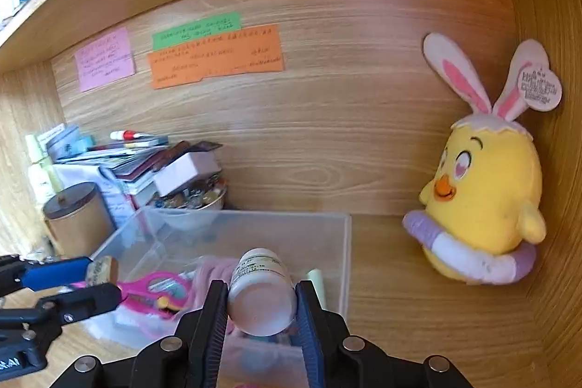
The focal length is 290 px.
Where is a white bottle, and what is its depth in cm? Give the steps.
Pixel: (262, 302)
Endpoints: (229, 292), (294, 292)
Size in the image = 294 - 229 = 65 px
Physical size ~ 2.6 cm
Depth = focal length * physical size / size in the image = 290 * 2.6 / 65 = 11.6 cm
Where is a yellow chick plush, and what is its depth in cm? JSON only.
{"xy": [478, 226], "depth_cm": 20.2}
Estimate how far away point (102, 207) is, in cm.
36.4
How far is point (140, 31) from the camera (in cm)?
34.6
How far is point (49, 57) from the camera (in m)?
0.387
